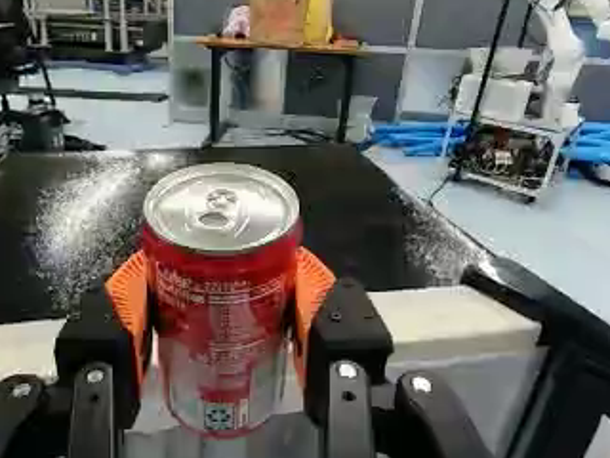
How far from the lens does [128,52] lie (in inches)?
212.83

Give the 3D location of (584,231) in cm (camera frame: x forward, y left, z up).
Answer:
(248.6, -132.6, -0.3)

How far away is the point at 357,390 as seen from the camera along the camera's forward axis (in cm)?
13.0

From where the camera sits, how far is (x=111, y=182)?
46.6 centimetres

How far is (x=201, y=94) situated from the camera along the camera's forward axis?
341.1cm

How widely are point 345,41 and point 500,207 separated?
1.37 metres

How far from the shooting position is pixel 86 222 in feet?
1.26

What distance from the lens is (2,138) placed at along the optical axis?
2.43 m

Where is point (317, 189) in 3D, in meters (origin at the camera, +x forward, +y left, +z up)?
(0.514, -0.011, 0.043)

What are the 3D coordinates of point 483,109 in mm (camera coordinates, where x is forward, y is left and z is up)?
(2704, -969, 669)

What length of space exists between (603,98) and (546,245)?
183.0cm

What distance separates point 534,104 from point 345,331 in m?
2.97

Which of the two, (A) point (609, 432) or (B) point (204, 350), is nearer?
(B) point (204, 350)

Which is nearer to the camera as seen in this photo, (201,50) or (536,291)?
(536,291)

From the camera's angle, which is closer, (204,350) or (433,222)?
(204,350)

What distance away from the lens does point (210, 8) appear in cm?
295.0

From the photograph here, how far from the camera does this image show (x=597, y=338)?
1.075 ft

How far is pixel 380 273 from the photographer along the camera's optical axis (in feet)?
1.25

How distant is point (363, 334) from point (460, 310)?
225 millimetres

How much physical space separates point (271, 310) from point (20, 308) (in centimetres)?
20.3

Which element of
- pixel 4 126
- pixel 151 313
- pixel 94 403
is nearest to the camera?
pixel 94 403

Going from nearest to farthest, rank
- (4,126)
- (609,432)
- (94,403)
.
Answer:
(94,403) → (609,432) → (4,126)

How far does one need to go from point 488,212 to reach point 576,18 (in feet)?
5.12
